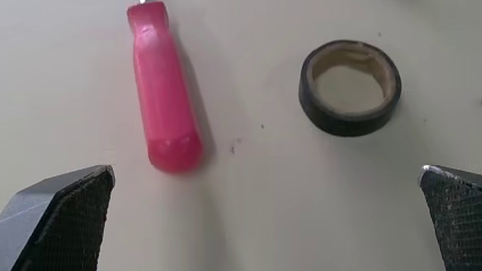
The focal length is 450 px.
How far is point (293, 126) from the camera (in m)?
0.182
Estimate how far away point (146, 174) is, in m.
0.173
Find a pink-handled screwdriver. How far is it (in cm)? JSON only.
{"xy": [169, 118], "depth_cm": 16.2}
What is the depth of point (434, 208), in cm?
9.8
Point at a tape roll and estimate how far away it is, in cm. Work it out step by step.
Position in the image: (356, 55)
Edge pixels: (300, 88), (401, 88)
Size in the image = 401 − 300 = 101 px
Real size ≈ 4.0 cm
Depth = focal length × real size / size in the image = 450 × 4.0 / 101 = 17.8 cm
